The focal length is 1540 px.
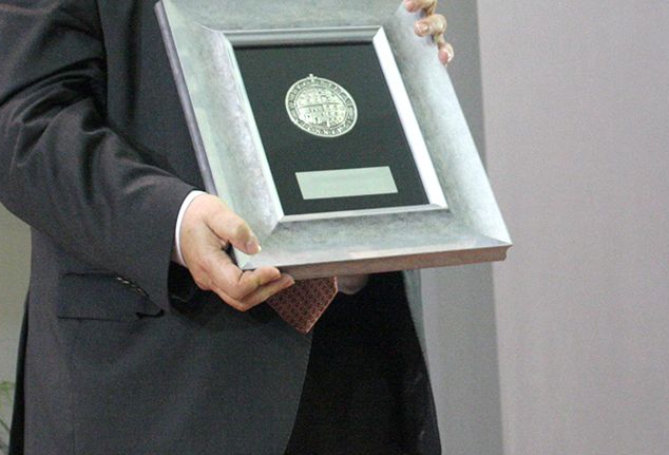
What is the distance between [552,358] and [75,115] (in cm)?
426

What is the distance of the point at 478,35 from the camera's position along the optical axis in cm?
601

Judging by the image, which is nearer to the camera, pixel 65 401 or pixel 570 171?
pixel 65 401

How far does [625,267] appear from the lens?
542 centimetres

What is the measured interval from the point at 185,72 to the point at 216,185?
0.36 ft

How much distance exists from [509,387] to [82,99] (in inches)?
167

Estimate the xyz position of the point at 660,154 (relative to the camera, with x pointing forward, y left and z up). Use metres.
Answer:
(5.46, -1.17, 0.26)

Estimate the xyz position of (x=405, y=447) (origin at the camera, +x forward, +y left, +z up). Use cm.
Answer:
(142, -7, -20)

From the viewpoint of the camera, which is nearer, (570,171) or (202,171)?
(202,171)

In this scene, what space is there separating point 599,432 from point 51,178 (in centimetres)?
432

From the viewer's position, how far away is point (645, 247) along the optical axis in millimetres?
5440

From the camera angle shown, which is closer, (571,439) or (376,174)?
(376,174)

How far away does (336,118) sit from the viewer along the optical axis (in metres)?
1.33

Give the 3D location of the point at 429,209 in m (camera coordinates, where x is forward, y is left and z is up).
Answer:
(1.28, -0.08, 0.01)

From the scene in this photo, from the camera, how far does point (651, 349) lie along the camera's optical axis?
5396 mm

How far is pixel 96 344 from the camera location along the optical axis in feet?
4.30

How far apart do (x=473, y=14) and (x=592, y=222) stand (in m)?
1.21

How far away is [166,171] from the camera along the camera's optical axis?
1327 mm

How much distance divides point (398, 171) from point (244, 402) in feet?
0.76

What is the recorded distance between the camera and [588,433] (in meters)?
5.38

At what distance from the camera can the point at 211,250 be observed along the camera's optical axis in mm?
1191
